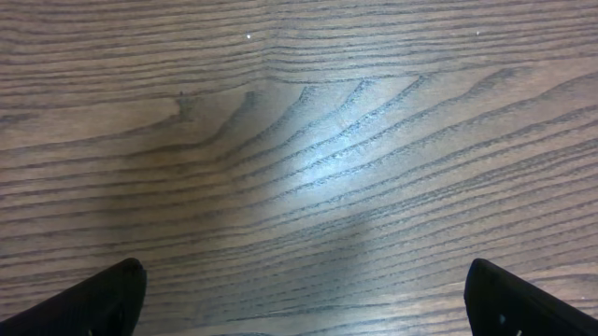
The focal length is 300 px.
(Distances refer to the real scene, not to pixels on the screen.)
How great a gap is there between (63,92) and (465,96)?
0.703 feet

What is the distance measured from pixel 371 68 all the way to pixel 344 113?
0.094 feet

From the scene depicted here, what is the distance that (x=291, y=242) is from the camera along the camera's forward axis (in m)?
0.165

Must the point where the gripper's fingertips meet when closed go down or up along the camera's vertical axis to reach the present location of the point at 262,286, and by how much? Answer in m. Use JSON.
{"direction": "down", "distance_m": 0.030}

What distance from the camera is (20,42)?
0.493 feet

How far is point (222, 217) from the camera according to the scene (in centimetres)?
16.1

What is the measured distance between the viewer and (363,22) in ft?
0.535

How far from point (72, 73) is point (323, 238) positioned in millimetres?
156

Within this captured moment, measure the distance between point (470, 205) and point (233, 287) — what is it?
0.140 m

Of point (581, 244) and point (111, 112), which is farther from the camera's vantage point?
point (581, 244)

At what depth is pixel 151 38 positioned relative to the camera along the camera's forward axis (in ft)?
0.509

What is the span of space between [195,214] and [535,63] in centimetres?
20.8

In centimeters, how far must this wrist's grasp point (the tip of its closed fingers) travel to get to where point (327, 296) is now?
8.2

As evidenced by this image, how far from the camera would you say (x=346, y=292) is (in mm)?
168

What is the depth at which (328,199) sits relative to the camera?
0.542 feet

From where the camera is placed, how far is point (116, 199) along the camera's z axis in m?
0.157

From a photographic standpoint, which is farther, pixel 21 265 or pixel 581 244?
pixel 581 244

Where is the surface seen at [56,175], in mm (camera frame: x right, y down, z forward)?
(-125, 4, 154)

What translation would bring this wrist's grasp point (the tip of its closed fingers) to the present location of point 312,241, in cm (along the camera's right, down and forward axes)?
(0.8, 0.6, 7.0)

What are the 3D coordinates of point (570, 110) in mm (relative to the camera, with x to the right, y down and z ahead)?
(157, -34, 174)

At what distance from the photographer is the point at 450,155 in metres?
0.170

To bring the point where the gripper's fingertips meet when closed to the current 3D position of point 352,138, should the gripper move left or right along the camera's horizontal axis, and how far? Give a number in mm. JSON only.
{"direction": "right", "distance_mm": 30}

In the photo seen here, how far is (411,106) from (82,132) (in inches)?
6.85

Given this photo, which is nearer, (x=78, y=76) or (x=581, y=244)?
(x=78, y=76)

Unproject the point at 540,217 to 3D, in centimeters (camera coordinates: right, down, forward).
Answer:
(14.1, 2.8, 17.6)
